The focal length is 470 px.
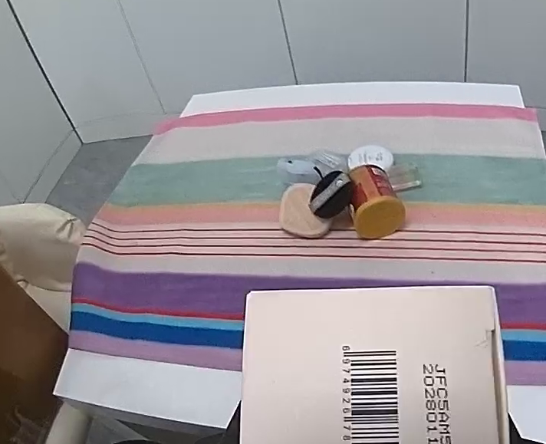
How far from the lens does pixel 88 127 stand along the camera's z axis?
163.8 cm

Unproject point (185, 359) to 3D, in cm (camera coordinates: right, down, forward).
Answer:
(-9.2, 13.6, 46.2)

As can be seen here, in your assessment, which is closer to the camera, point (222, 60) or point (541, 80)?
point (541, 80)

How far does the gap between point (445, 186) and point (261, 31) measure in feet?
2.81

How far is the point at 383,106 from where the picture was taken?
2.145ft

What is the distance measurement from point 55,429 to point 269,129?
495 millimetres

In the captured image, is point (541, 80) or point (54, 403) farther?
point (541, 80)

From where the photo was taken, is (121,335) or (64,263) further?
(64,263)

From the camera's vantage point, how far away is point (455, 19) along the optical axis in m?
1.02

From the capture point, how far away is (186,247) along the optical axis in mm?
562

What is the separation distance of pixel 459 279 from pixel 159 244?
1.164 ft

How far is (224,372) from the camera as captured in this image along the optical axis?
0.44 metres

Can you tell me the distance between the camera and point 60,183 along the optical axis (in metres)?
1.57

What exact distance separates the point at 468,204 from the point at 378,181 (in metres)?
0.11

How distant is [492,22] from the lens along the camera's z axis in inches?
39.12

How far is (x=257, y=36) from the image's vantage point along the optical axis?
3.986ft

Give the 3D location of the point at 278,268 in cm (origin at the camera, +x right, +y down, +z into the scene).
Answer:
(0.6, 4.9, 50.7)

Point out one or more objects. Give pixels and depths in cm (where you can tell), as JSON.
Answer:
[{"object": "beige puff", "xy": [302, 212], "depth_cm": 52.4}, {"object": "orange-lidded jar", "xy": [375, 201], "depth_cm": 46.5}, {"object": "pale carton", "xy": [373, 416], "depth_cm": 7.6}, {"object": "striped cloth", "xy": [327, 277]}]
